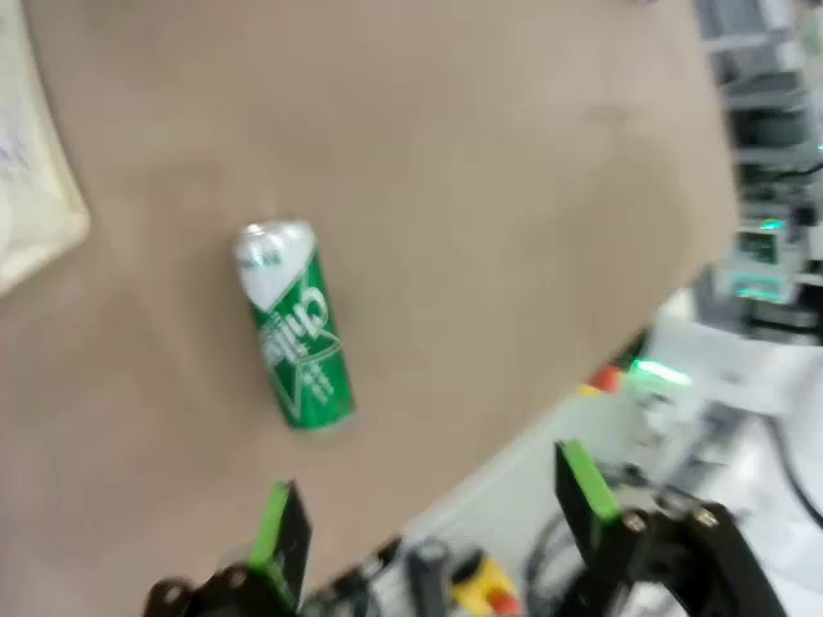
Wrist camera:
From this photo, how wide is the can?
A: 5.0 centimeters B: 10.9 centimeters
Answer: A
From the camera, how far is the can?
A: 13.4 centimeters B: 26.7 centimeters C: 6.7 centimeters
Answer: B
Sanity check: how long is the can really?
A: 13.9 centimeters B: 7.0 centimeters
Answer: A
